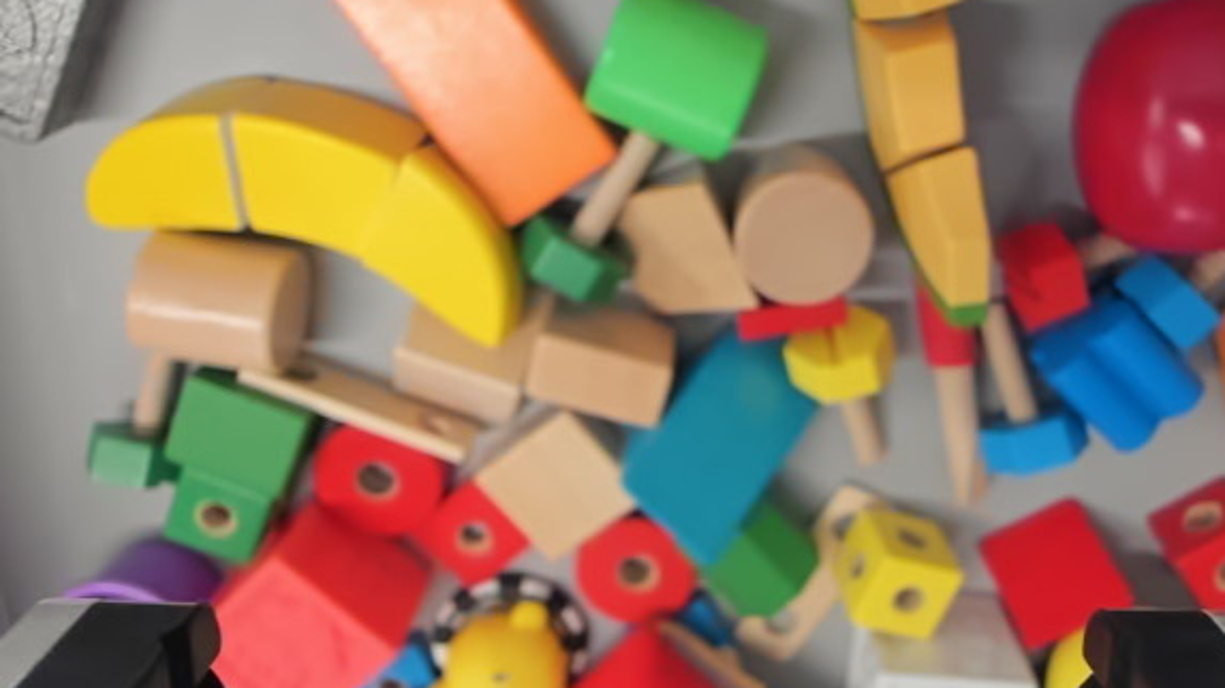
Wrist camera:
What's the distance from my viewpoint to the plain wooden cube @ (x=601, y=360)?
about 34.5 cm
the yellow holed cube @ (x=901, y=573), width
about 4.3 cm
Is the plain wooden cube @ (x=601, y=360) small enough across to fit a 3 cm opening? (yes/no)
no
